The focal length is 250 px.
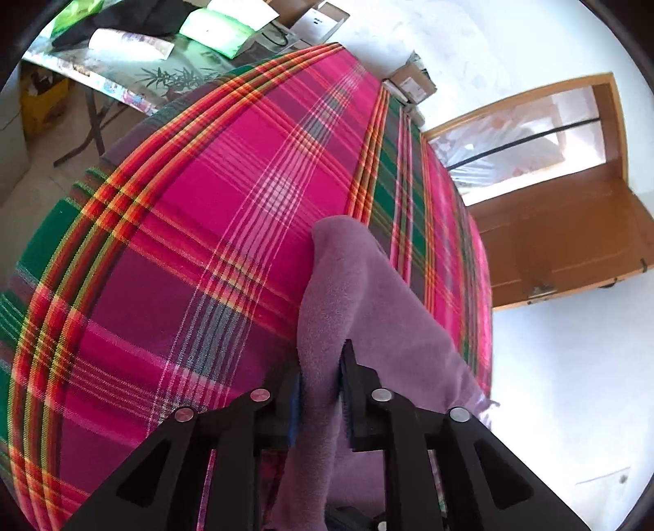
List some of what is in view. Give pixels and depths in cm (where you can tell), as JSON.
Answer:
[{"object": "wooden door", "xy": [564, 237]}, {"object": "plaid-covered bed", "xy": [184, 245], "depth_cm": 10.6}, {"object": "bamboo-print cloth", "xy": [135, 78]}]

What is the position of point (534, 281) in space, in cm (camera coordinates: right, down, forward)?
(113.4, 0.7, 102.3)

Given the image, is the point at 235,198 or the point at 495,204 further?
the point at 495,204

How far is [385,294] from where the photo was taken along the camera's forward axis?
0.565 feet

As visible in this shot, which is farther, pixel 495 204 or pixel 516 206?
pixel 495 204

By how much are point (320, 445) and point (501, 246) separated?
5.655 ft

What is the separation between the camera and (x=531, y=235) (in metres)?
1.195

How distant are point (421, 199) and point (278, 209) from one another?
10.79 inches

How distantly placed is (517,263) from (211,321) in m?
1.601

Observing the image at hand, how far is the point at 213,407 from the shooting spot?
98 mm

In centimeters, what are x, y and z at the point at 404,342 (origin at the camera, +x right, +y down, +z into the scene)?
(5.9, 4.7, 18.1)

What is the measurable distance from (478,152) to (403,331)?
6.206 ft

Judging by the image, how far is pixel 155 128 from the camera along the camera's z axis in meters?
0.099

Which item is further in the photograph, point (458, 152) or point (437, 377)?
point (458, 152)

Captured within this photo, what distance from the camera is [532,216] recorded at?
4.112ft

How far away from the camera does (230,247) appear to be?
0.405ft

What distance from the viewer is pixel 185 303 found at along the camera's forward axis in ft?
0.333

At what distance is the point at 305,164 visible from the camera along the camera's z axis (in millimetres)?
181
